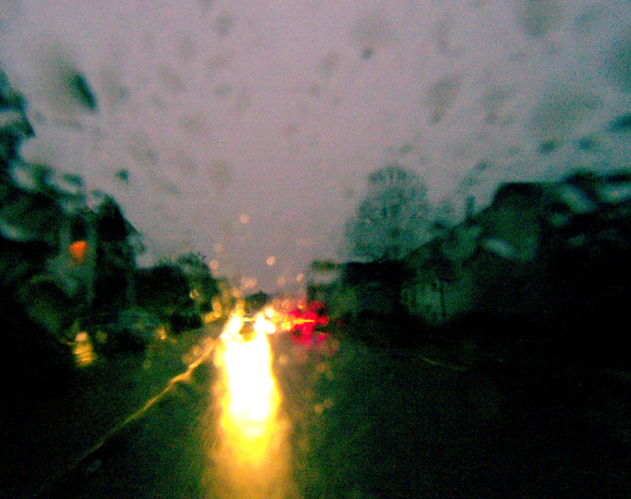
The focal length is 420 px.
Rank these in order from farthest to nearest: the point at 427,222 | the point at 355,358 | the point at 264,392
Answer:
the point at 427,222
the point at 355,358
the point at 264,392

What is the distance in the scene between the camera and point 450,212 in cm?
2499

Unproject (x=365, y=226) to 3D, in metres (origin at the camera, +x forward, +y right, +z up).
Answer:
(24.70, 2.69, 1.13)

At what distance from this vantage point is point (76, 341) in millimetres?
7825

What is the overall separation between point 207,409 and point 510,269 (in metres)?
23.2

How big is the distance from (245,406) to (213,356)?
344 inches

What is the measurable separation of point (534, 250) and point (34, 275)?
2403 centimetres

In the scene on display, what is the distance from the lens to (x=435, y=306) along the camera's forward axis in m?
35.6

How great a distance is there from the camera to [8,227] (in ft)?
46.7

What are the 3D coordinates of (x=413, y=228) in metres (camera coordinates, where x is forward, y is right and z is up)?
(25.29, 5.47, 0.96)

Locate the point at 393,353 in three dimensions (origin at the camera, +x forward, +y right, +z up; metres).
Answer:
(16.97, 3.14, -4.30)

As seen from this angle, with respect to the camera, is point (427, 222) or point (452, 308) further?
point (452, 308)

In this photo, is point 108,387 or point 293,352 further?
point 293,352

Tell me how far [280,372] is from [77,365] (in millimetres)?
5268

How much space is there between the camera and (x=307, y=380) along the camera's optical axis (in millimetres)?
9729

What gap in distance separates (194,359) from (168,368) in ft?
8.02

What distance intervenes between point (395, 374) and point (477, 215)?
2524 centimetres

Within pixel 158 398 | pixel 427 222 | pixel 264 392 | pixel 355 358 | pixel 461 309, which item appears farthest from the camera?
pixel 461 309

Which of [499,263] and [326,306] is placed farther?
[326,306]

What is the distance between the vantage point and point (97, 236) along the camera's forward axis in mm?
25385

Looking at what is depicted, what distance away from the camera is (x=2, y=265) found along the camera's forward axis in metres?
12.3

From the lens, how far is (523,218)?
25304mm

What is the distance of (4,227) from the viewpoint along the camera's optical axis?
1430 cm
